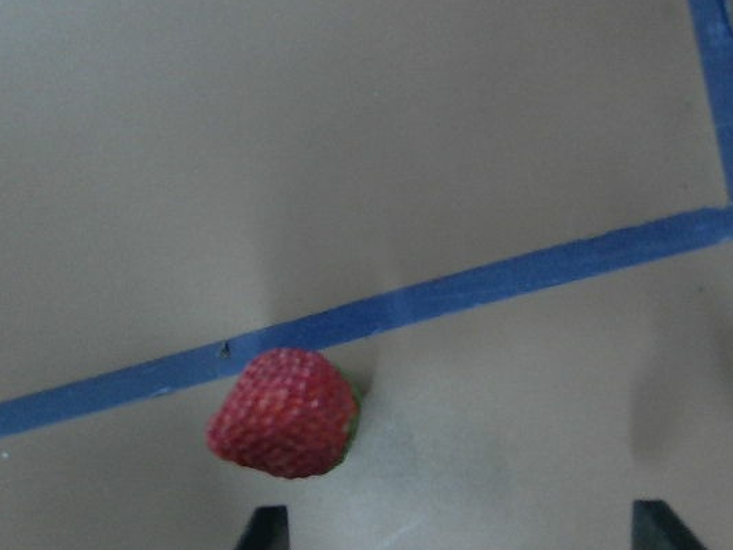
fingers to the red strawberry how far 5.0 centimetres
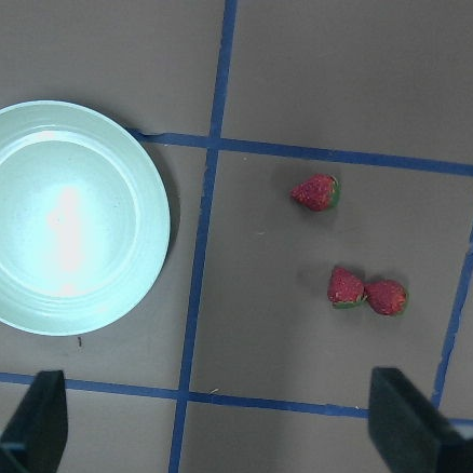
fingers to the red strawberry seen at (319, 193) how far 28.7 centimetres
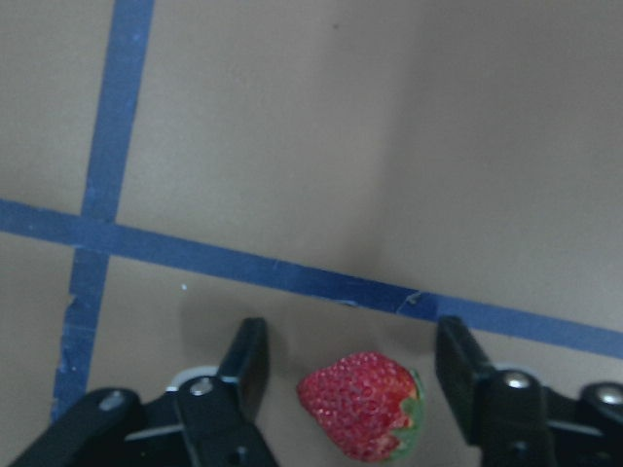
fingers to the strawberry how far 2.9 centimetres
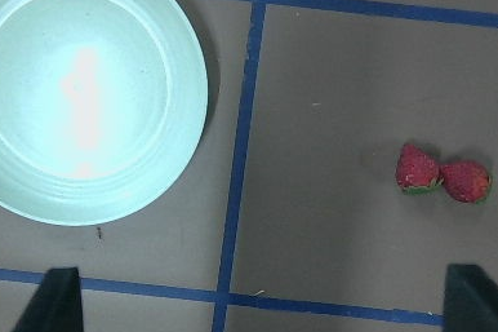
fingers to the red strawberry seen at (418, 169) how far 30.2 centimetres
